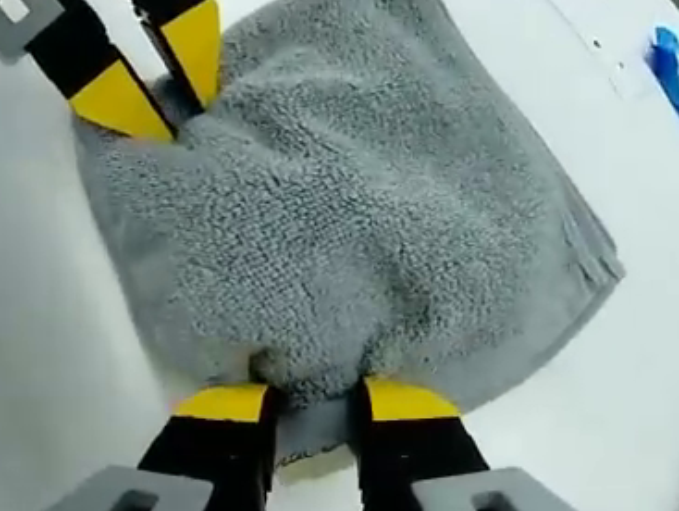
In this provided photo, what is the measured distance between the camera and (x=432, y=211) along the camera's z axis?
130 millimetres

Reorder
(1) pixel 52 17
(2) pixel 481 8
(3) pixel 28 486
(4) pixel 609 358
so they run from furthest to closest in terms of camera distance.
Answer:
(2) pixel 481 8 → (4) pixel 609 358 → (3) pixel 28 486 → (1) pixel 52 17

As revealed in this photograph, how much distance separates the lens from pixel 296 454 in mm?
115

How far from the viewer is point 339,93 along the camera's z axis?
134mm

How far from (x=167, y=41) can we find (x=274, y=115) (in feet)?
0.149

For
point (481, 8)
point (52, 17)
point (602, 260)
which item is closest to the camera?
point (52, 17)

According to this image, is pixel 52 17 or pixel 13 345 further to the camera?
pixel 13 345

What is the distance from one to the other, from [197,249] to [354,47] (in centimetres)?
9.9

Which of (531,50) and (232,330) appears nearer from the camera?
(232,330)

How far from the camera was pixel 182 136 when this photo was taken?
12.5cm

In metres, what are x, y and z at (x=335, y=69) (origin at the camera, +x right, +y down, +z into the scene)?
(0.000, -0.071, 0.138)

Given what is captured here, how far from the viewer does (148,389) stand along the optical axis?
120 mm

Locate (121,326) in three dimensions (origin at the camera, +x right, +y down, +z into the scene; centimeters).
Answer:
(-7.7, 2.8, 12.2)

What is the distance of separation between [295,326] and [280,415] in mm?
30

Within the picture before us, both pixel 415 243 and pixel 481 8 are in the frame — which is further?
pixel 481 8

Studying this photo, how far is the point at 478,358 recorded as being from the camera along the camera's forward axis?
0.131 m

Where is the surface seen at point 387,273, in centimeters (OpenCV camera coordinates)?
(1.5, 0.6, 12.3)

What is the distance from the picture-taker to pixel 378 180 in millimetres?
128

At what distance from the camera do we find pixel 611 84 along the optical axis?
24.2 cm

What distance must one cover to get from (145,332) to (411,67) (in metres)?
0.144

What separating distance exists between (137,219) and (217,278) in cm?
3.6

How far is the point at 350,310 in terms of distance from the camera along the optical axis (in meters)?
0.119

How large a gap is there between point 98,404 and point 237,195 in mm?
92
